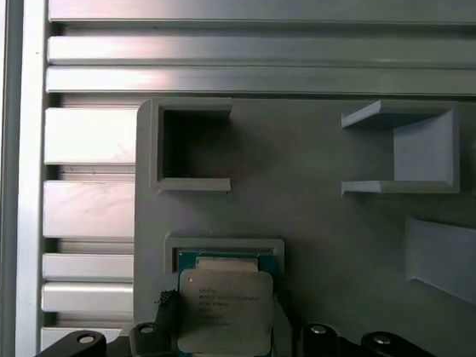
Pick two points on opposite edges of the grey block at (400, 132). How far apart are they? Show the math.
Actual size: about 3.8 cm
Edges: (400, 100), (400, 192)
Apparent size = 192 - 100 = 92 px
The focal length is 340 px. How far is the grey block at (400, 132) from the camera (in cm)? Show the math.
Depth = focal length * actual size / apparent size = 340 * 3.8 / 92 = 14.0 cm
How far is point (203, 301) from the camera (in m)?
0.15
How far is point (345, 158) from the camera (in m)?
0.18
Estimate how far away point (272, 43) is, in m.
0.18
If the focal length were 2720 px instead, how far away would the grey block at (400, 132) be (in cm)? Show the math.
Depth = focal length * actual size / apparent size = 2720 * 3.8 / 92 = 112.3 cm
